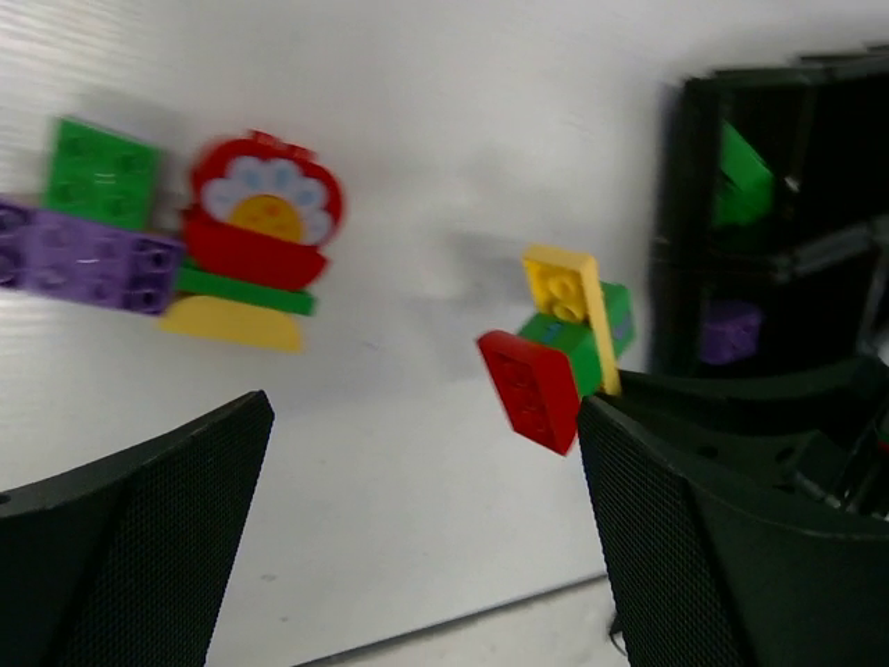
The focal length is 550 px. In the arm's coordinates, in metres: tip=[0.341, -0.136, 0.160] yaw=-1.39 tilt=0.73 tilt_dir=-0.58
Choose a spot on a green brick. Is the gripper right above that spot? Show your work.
Green brick: at (103, 173)
Where the gripper would land: (289, 290)
Offset right in the picture ~ -0.063 m
Offset up in the picture ~ 0.055 m
Picture right, in the arm's axes = (cos(yaw), sin(yaw)) = (cos(-1.39), sin(-1.39)) = (0.180, -0.984)
Picture up, in the arm's axes = (-sin(yaw), cos(yaw)) = (0.984, 0.180)
Move = offset right * picture right + offset up * picture up = -0.063 * (0.180, -0.984) + 0.055 * (0.984, 0.180) = (0.043, 0.072) m
Target = tip + move = (0.341, -0.136) + (0.043, 0.072) = (0.384, -0.064) m
Distance to move = sqrt(0.043**2 + 0.072**2) = 0.084 m
Lined up (within 0.02 m)? 0.084 >= 0.02, so no
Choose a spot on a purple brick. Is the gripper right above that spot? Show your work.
Purple brick: at (732, 323)
Where the gripper would land: (289, 290)
Offset right in the picture ~ 0.337 m
Offset up in the picture ~ -0.072 m
Picture right, in the arm's axes = (cos(yaw), sin(yaw)) = (cos(-1.39), sin(-1.39)) = (0.180, -0.984)
Picture up, in the arm's axes = (-sin(yaw), cos(yaw)) = (0.984, 0.180)
Move = offset right * picture right + offset up * picture up = 0.337 * (0.180, -0.984) + (-0.072) * (0.984, 0.180) = (-0.010, -0.345) m
Target = tip + move = (0.341, -0.136) + (-0.010, -0.345) = (0.331, -0.481) m
Distance to move = sqrt((-0.010)**2 + (-0.345)**2) = 0.345 m
Lined up (within 0.02 m)? 0.345 >= 0.02, so no
